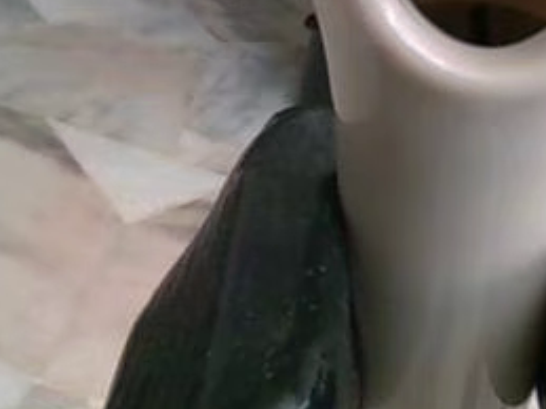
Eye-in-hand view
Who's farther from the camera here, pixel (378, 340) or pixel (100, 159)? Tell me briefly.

Pixel (100, 159) is more distant.

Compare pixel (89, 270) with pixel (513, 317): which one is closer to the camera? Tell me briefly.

Pixel (513, 317), I think.

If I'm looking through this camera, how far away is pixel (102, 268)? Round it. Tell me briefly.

Close to 111 centimeters.

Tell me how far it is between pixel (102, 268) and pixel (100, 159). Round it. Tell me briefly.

Looks like 21 centimeters.

